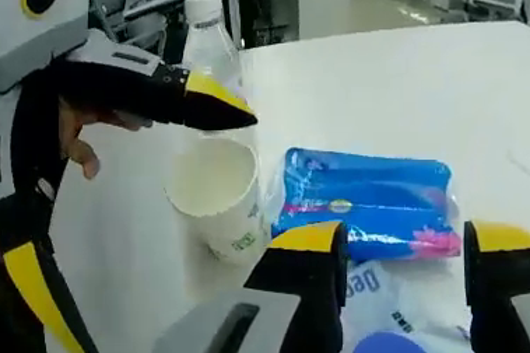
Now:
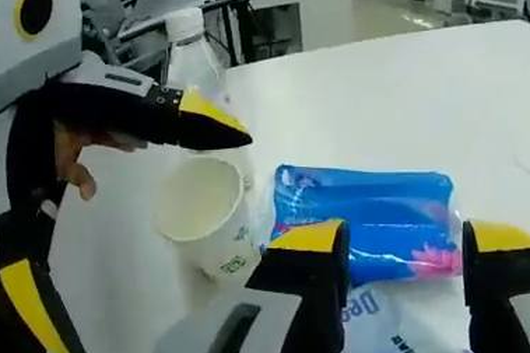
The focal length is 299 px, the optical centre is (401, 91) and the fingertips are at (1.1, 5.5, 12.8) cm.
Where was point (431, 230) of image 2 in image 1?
[429, 214]
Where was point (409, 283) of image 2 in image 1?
[408, 262]
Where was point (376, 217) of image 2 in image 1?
[378, 200]
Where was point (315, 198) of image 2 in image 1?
[322, 180]
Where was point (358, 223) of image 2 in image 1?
[361, 204]
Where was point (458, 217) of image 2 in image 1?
[455, 203]
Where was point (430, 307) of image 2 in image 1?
[428, 286]
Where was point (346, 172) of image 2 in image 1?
[351, 157]
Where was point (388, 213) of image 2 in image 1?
[389, 196]
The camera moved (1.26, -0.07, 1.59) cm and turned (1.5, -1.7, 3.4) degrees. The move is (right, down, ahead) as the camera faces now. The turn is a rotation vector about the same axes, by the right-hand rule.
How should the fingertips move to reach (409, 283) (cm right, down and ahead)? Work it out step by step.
In image 1: (408, 262)
Lens distortion: too large to triangulate
Depth by eye ~ 17.9 cm
Right of the camera ~ 0.5 cm
Down from the camera ~ 13.5 cm
Offset = (right, down, depth) - fingertips = (0.5, 13.5, 17.9) - (1.1, 5.5, 12.8) = (-0.6, 8.0, 5.1) cm
Between the fingers? no
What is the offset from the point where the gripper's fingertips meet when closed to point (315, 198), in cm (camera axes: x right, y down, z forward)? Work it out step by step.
In image 1: (322, 180)
Lens distortion: too large to triangulate
Depth by eye ~ 18.9 cm
Right of the camera ~ -5.9 cm
Down from the camera ~ 7.3 cm
Offset = (right, down, depth) - fingertips = (-5.9, 7.3, 18.9) - (1.1, 5.5, 12.8) = (-7.0, 1.8, 6.1) cm
Between the fingers? no
